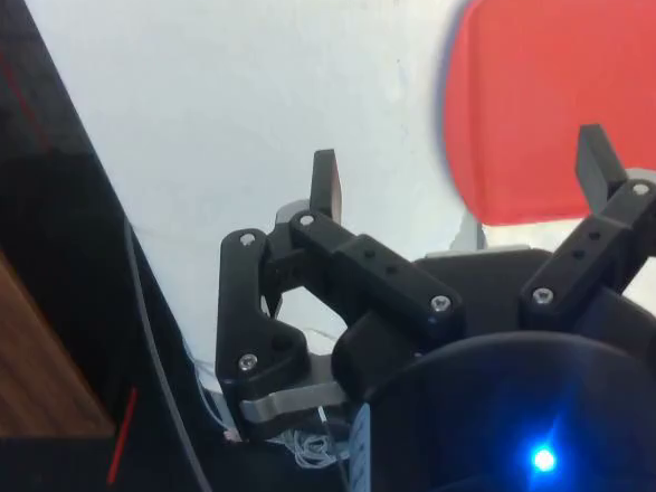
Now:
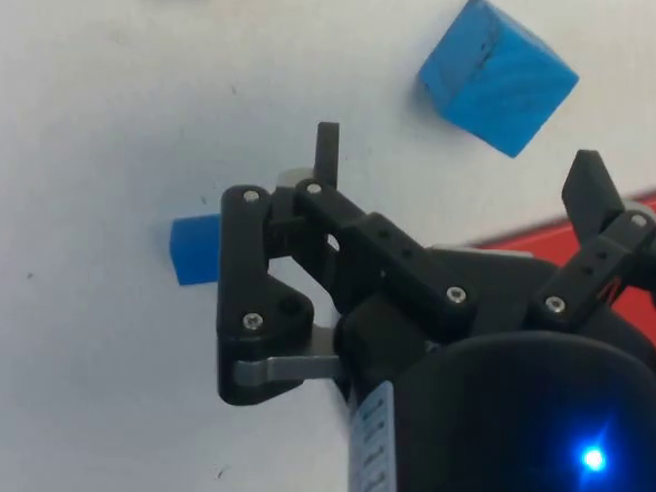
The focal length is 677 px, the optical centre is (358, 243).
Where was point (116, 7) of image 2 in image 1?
out of view
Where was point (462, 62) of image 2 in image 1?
out of view
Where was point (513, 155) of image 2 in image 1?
out of view
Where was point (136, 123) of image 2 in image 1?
out of view
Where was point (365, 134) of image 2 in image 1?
out of view
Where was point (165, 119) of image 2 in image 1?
out of view
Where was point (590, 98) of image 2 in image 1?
out of view
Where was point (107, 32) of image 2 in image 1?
out of view
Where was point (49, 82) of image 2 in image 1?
out of view
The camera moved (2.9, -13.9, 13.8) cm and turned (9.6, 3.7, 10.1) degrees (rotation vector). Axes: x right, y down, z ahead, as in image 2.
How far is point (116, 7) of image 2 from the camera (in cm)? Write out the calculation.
In image 1: out of view, so can't triangulate
Estimated depth ≈ 32.3 cm
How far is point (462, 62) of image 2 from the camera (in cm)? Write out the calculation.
In image 1: out of view, so can't triangulate
Estimated depth ≈ 32.3 cm
